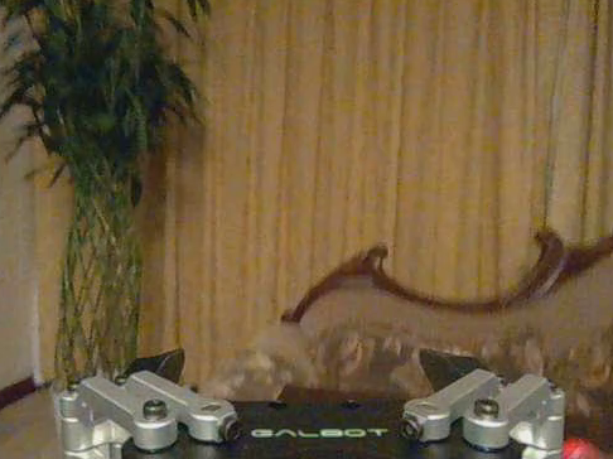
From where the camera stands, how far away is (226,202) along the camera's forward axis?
2.399m

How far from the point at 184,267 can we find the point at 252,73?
3.256 feet

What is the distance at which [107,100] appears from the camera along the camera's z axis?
1.680m

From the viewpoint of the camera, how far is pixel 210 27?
236.8 cm

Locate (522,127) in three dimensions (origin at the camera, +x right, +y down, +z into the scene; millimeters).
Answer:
(919, -432, 2174)

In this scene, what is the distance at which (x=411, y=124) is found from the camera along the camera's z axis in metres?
2.254

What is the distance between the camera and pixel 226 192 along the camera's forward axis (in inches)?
94.33

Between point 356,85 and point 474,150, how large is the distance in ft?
1.968

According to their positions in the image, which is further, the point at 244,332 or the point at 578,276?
the point at 244,332

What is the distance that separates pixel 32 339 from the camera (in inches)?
100.03

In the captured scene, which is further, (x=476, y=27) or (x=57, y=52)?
(x=476, y=27)

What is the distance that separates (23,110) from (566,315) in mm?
2527

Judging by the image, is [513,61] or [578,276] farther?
[513,61]

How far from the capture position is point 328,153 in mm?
2315

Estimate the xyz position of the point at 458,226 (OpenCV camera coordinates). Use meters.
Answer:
(0.676, -0.014, 2.260)

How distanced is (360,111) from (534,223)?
0.897 meters

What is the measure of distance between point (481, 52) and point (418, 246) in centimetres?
88.1

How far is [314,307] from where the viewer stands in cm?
178.6

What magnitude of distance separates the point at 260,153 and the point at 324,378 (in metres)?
1.214

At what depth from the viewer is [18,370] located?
245.4 cm

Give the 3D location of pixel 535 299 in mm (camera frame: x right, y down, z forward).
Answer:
(772, 237, 1712)
